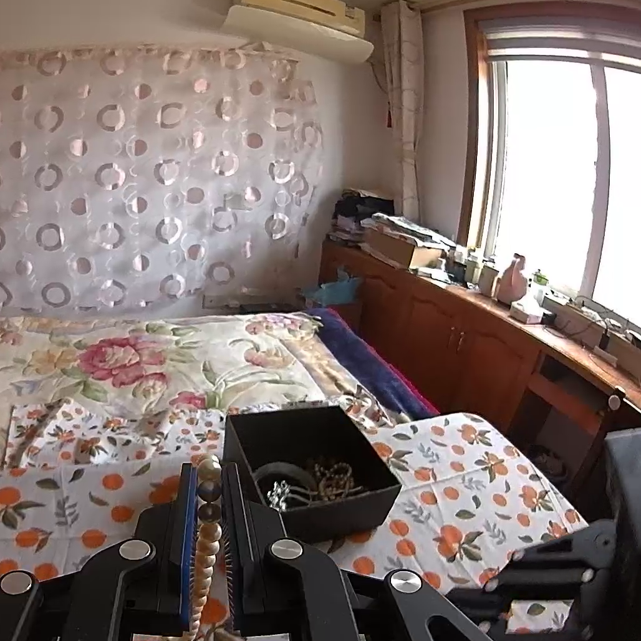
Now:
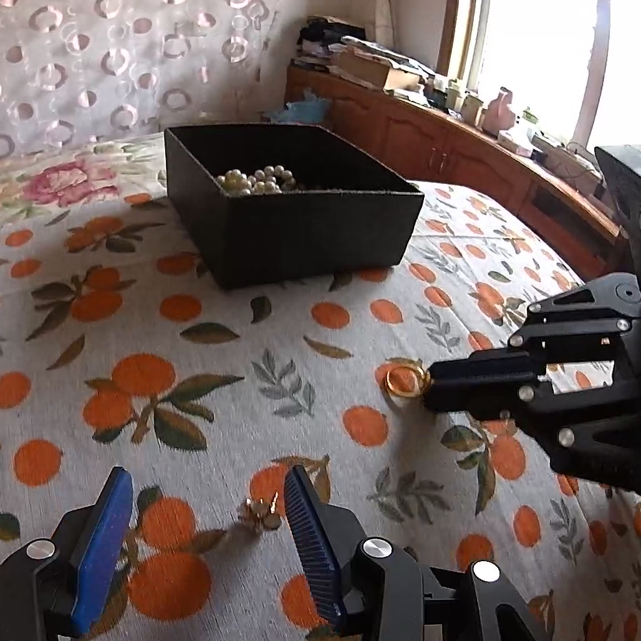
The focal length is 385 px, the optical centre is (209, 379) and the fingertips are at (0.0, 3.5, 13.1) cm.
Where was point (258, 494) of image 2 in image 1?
out of view
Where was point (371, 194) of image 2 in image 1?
[361, 497]
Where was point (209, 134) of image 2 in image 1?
[255, 420]
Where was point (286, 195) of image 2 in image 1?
[306, 509]
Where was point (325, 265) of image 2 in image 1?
[327, 535]
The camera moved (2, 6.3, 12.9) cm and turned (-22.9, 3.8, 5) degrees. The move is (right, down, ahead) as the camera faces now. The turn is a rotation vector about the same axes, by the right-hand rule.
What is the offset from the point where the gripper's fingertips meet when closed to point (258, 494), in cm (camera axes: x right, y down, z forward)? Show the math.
In image 1: out of view, so can't triangulate
Depth by eye ≈ 13.6 cm
Right of the camera ≈ 1.8 cm
Down from the camera ≈ 4.2 cm
Offset = (right, down, depth) - fingertips = (1.8, 4.2, 13.6) - (0.0, 3.5, 13.1) = (1.8, 0.7, 0.5) cm
If I closed now, would that point be between the fingertips? yes
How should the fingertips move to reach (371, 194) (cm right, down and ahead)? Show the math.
In image 1: (361, 497)
Lens distortion: too large to triangulate
Depth by eye ≈ 17.2 cm
Right of the camera ≈ 8.5 cm
Down from the camera ≈ -9.7 cm
Offset = (right, down, depth) - fingertips = (8.5, -9.7, 17.2) - (0.0, 3.5, 13.1) = (8.5, -13.2, 4.1) cm
If I closed now, would that point be between the fingertips? no
